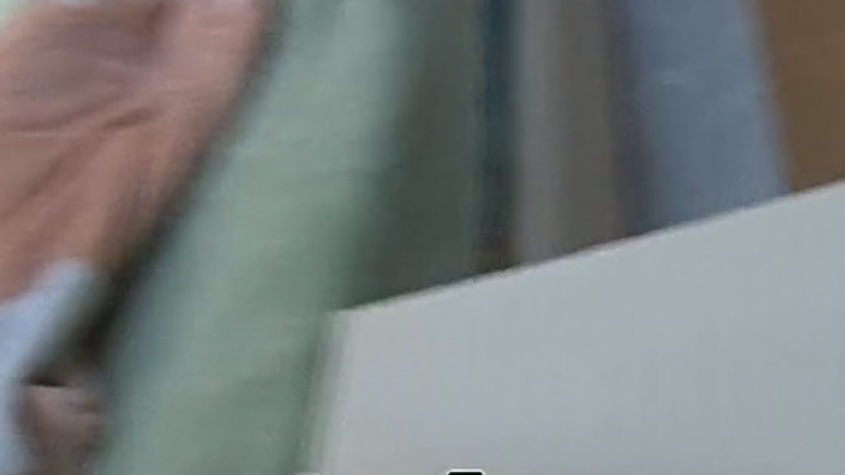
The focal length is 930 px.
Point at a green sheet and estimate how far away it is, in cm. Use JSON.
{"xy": [340, 191], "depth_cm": 43.7}
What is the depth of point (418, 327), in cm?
33.9
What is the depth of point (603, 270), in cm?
30.2
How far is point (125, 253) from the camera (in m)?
0.474
